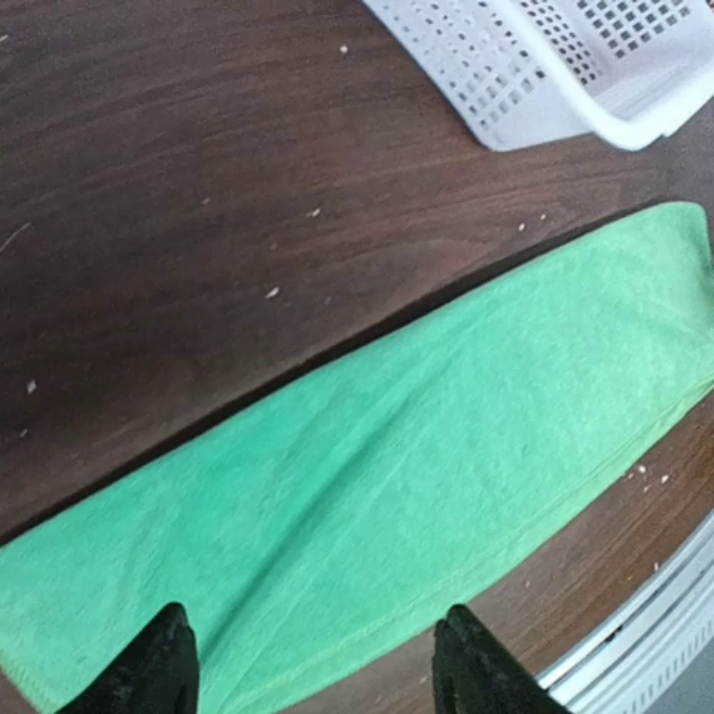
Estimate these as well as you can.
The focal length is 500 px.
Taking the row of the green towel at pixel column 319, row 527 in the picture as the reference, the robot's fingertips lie below it.
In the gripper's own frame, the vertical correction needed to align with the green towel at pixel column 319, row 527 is 3 inches down.
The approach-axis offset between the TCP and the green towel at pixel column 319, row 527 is 4 inches.
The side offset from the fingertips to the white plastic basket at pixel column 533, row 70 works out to 4 inches right.
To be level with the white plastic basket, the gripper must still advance 6 inches.
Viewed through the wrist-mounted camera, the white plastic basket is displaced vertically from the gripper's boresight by 5 inches up.
